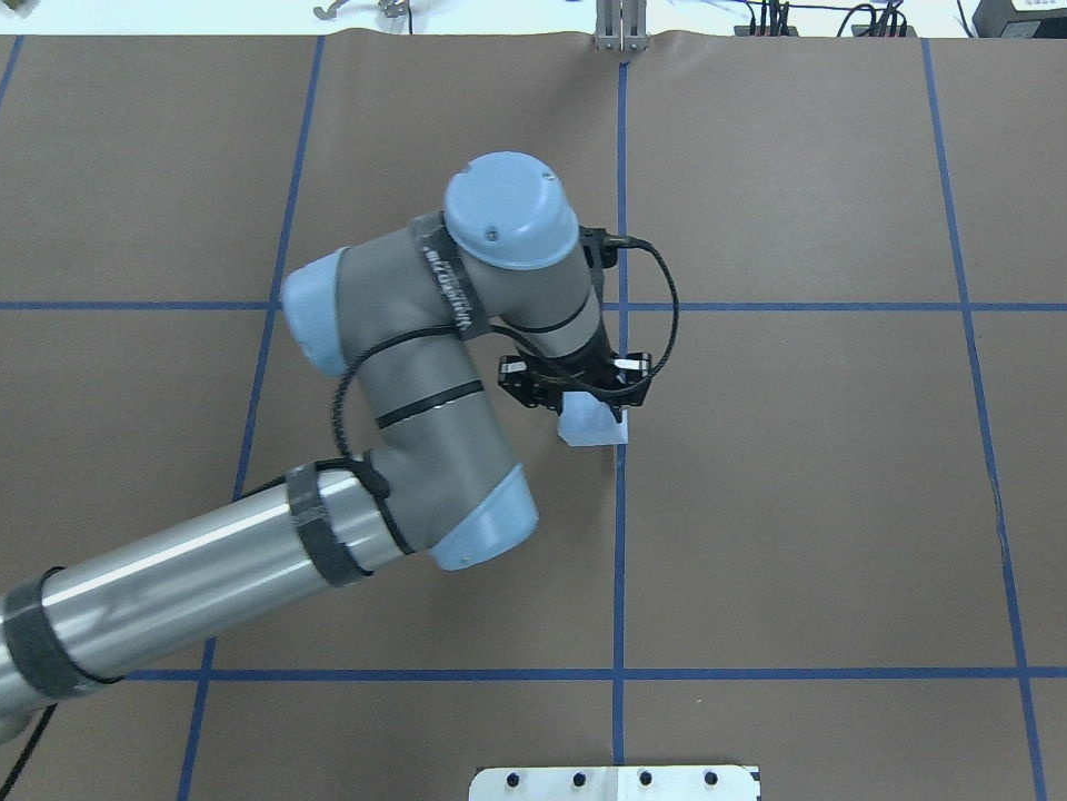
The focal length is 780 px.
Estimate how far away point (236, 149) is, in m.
0.972
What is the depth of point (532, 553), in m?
0.798
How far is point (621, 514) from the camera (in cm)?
81.7
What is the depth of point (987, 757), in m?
0.735
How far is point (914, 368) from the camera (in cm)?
87.8
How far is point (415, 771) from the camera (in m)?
0.724
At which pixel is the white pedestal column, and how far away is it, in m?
(486, 782), 0.710 m
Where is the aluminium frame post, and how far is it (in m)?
(620, 26), 0.991 m
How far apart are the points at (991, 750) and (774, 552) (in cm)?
27.0
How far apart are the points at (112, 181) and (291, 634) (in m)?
0.603
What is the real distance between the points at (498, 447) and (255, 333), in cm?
51.8
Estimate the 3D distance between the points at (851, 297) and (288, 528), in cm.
66.0
